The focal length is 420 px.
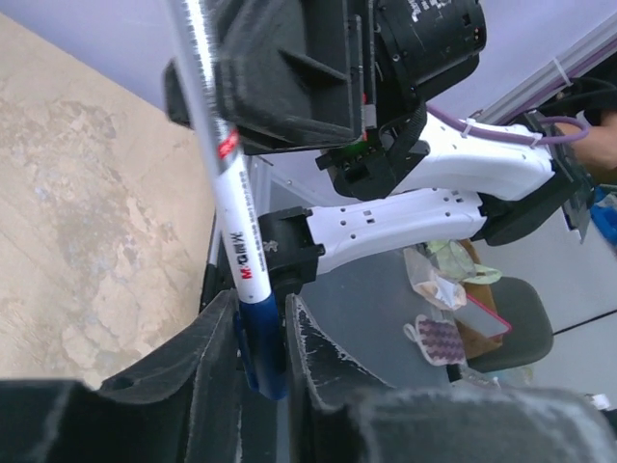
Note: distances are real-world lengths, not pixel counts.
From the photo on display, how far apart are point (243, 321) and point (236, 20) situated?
84 millimetres

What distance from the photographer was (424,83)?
261mm

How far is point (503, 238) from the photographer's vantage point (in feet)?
1.579

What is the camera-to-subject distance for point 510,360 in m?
1.277

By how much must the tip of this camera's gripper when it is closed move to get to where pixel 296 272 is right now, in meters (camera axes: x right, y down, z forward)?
(0.004, 0.017, 0.280)

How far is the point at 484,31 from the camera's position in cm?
23.2

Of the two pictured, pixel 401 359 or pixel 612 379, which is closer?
pixel 401 359

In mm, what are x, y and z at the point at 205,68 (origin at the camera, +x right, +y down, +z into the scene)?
(-23, -37, 92)

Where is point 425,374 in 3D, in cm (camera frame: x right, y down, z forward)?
(20.2, 24.8, 72.6)

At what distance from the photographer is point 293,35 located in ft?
0.470

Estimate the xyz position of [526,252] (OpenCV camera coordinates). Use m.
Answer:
(1.359, 0.130, 2.655)

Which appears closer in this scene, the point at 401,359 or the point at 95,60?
the point at 95,60

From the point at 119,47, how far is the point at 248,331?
0.595 m

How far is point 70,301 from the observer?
0.388 m

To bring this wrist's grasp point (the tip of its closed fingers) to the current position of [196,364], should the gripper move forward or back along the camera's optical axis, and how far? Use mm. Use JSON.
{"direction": "back", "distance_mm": 61}

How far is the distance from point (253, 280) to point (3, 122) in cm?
47.5

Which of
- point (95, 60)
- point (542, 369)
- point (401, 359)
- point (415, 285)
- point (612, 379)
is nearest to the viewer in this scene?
point (95, 60)

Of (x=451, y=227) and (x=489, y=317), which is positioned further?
(x=489, y=317)

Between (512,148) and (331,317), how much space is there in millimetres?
355

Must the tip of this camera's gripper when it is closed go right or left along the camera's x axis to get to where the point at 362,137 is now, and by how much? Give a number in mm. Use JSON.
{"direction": "right", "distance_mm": 38}

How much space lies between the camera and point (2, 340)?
332 millimetres

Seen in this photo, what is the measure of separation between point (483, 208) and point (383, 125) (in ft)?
0.796

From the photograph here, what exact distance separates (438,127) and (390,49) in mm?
133

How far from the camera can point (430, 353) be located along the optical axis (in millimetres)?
753

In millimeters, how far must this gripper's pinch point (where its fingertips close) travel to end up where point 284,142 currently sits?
59

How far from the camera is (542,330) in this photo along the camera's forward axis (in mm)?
1318

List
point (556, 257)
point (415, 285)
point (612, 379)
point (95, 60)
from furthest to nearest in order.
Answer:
1. point (556, 257)
2. point (612, 379)
3. point (415, 285)
4. point (95, 60)
